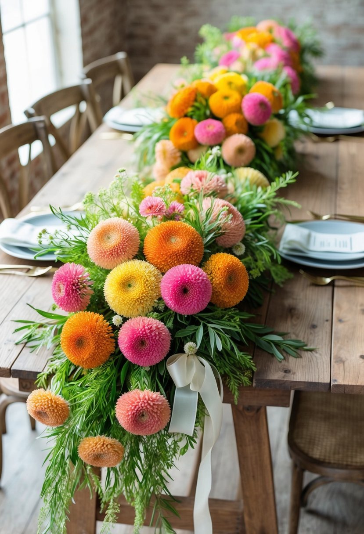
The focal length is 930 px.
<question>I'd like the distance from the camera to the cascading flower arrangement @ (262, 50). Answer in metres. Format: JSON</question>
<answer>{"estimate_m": 3.59}</answer>
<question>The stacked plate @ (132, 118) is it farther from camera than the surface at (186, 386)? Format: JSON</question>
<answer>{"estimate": true}</answer>
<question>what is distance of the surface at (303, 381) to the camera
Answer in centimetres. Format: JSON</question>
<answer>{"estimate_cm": 223}</answer>
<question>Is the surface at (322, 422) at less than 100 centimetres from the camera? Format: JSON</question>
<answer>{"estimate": false}</answer>
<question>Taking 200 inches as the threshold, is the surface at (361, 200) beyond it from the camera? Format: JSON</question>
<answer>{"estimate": false}</answer>
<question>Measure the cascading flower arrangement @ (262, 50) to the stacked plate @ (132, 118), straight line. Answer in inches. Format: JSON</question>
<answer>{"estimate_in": 23}</answer>
